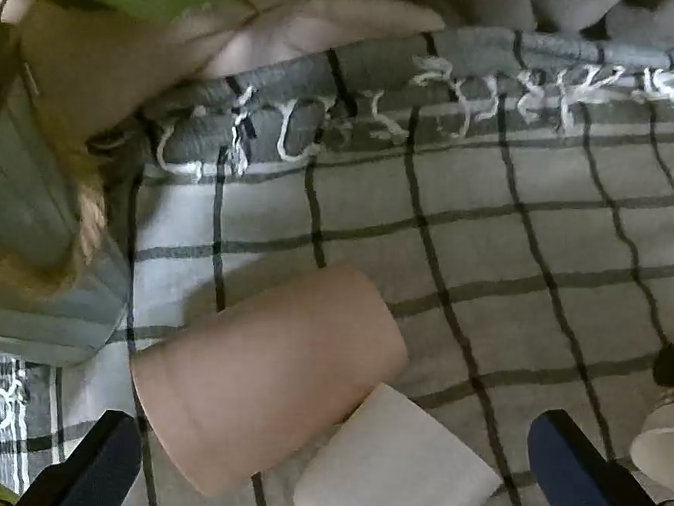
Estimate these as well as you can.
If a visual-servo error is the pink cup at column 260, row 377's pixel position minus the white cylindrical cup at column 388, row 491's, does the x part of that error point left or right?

left

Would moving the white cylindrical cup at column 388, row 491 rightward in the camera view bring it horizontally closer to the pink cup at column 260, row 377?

no

